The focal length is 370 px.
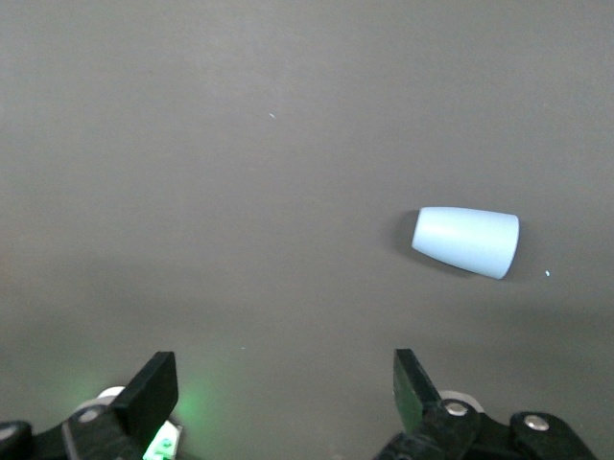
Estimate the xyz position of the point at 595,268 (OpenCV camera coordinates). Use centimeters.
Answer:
(35.3, 4.3, 45.5)

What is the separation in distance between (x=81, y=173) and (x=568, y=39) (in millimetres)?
681

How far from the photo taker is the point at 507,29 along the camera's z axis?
1.406 ft

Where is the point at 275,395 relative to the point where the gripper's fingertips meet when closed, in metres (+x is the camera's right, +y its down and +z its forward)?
(-0.043, 0.191, 0.416)

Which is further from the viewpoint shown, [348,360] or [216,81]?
[348,360]

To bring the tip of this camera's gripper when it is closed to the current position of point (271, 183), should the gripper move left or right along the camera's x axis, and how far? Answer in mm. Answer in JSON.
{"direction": "left", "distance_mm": 43}

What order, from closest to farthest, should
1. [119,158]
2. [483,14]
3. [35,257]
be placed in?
[483,14] < [119,158] < [35,257]

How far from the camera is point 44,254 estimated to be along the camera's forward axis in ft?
2.032

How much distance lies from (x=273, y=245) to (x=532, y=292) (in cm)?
34.9

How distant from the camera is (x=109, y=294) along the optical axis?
0.608 metres

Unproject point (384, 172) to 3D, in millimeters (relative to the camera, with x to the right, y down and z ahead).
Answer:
(97, -80, 487)

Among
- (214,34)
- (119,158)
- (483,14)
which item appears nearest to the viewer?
(483,14)

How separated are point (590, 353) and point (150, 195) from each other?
0.644 m

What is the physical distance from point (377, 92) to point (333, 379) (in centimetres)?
41.1

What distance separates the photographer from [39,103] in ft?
1.863

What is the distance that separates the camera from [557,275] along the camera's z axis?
465 mm

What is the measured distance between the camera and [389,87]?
466 mm

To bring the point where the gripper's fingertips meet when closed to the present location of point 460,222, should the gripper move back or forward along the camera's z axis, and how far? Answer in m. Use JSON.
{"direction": "forward", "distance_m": 0.263}

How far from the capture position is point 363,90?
473 mm

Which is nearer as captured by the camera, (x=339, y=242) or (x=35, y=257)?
(x=339, y=242)

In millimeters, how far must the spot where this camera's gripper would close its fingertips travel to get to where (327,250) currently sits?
361

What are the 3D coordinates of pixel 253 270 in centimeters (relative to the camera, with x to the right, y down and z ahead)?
(-8.3, 5.4, 54.9)

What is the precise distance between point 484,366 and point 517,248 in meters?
0.168

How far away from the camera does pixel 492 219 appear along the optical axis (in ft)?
1.384

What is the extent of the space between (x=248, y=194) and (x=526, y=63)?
0.381 m

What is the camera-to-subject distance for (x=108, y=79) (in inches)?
21.17
